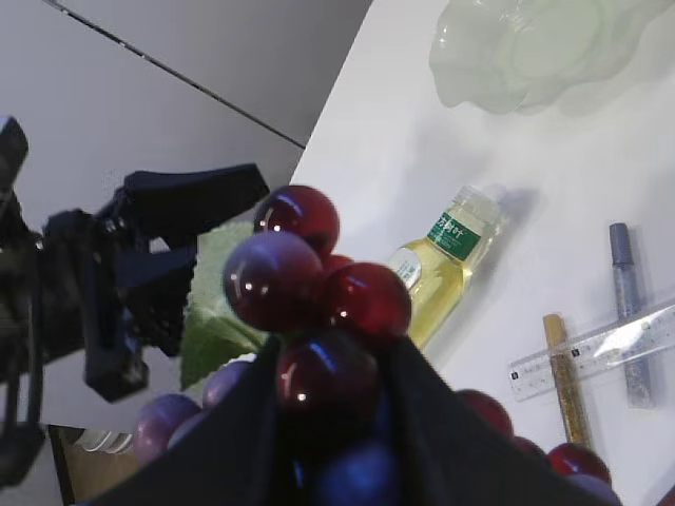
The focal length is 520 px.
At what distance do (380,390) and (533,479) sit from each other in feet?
0.113

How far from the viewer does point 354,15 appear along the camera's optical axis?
4.024 ft

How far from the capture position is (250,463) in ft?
0.224

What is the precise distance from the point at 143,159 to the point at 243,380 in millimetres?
1154

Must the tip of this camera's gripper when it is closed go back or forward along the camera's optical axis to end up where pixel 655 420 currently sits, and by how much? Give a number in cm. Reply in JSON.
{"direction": "forward", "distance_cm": 21.6}

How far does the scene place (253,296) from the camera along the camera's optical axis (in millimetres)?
99

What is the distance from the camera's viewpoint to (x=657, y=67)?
419 mm

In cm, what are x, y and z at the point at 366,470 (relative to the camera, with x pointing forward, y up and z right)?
(8.3, -3.8, 0.4)

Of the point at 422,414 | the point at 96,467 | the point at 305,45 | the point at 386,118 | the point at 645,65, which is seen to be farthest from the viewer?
the point at 96,467

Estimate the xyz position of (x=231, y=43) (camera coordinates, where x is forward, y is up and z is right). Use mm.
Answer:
(1098, 400, -229)

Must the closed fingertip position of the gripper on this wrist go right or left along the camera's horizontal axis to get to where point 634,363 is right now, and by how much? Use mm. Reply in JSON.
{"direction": "right", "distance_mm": 202}

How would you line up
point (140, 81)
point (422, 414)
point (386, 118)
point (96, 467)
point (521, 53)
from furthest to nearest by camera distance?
point (96, 467) > point (140, 81) > point (386, 118) > point (521, 53) > point (422, 414)

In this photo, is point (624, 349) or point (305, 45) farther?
point (305, 45)

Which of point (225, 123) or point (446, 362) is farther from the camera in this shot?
point (225, 123)

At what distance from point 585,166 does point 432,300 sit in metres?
0.173

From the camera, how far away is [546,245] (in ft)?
1.441

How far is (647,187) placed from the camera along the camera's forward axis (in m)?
0.393

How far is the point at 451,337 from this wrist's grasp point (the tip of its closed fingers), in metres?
0.381

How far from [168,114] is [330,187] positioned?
562mm

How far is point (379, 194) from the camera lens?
63.9 cm

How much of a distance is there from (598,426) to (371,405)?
0.338 m

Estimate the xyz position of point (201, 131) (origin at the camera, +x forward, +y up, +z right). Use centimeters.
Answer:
(116.0, 22.8, -30.8)

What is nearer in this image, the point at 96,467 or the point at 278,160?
the point at 278,160

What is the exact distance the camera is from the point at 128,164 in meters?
1.145

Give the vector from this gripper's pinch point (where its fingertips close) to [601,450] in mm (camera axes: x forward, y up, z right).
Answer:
(233, -122, 179)

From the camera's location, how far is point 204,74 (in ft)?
3.595

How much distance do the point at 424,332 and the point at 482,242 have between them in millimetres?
99
